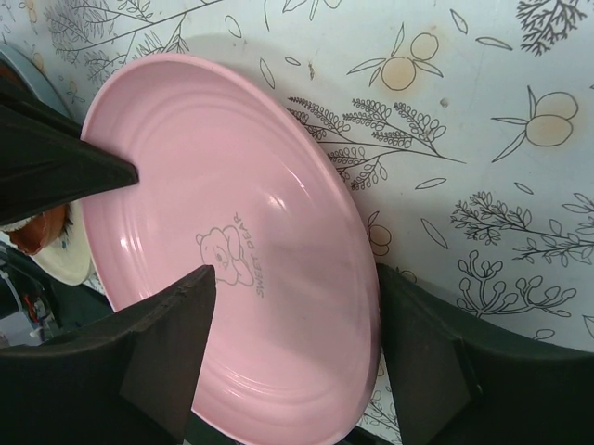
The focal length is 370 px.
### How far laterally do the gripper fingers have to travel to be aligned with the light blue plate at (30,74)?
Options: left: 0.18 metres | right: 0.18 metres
left: 0.18 metres

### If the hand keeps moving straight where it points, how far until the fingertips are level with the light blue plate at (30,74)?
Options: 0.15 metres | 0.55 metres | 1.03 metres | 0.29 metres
0.15 metres

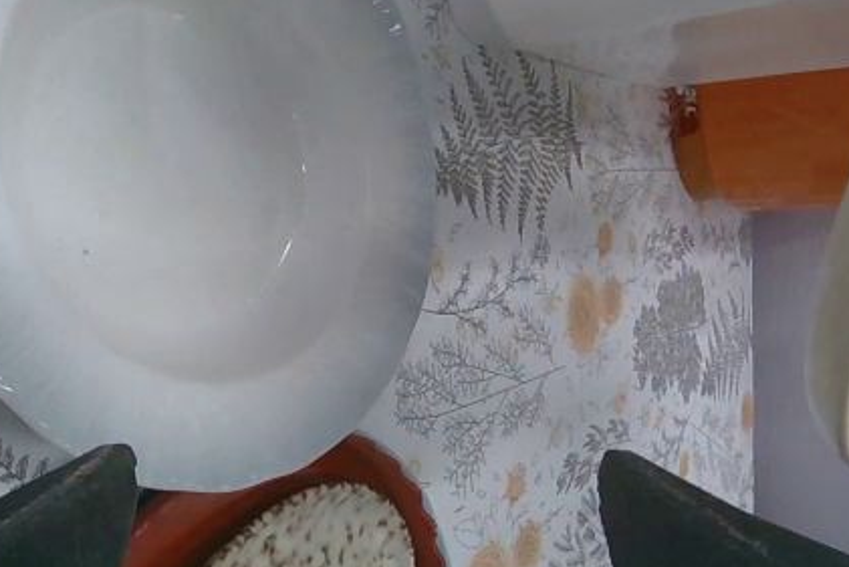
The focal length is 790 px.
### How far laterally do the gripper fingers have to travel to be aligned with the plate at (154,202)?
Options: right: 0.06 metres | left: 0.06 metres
left: 0.06 metres

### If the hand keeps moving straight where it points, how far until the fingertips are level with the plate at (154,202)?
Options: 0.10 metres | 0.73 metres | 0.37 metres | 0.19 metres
0.10 metres

